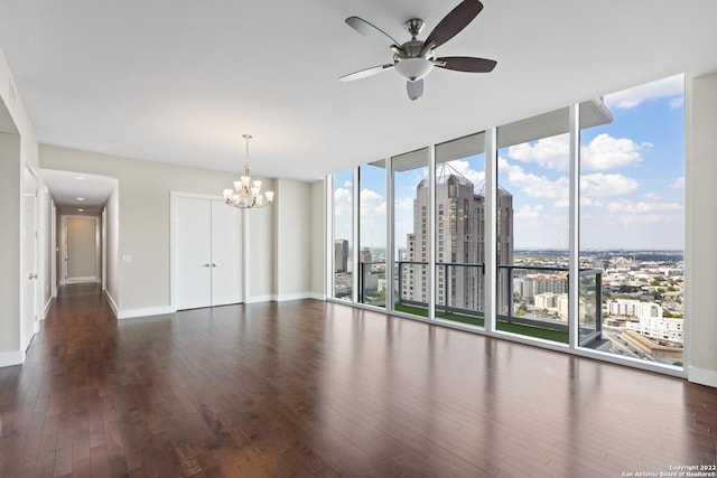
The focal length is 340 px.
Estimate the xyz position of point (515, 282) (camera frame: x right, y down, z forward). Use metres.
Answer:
(2.32, 0.64, 5.04)

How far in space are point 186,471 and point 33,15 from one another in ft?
10.5

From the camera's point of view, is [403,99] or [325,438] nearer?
[325,438]

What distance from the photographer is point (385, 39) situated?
219 centimetres

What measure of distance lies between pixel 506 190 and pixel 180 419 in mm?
4641

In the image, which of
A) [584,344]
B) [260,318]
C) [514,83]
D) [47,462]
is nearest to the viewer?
[47,462]

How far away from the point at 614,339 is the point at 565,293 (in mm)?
703

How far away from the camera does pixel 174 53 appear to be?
285cm

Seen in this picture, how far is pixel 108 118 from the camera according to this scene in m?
4.27

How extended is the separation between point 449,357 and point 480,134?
3.25m

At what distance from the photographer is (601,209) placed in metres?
3.98

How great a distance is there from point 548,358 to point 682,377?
1.15 m

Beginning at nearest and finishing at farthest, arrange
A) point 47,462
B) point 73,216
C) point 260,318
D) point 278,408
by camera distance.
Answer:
point 47,462 < point 278,408 < point 260,318 < point 73,216

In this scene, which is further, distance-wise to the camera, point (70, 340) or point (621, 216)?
point (70, 340)

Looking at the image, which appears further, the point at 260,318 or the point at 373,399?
the point at 260,318

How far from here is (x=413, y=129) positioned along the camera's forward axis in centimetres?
476

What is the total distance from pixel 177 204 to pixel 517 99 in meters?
6.15

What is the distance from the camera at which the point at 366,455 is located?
216 cm

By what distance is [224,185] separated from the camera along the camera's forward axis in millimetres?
7367

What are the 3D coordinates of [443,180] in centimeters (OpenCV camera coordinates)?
(142, -98, 573)

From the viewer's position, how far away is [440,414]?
2.65 meters

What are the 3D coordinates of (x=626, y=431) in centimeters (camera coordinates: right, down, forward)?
(189, 136, 241)

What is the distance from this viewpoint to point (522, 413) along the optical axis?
2.65 metres
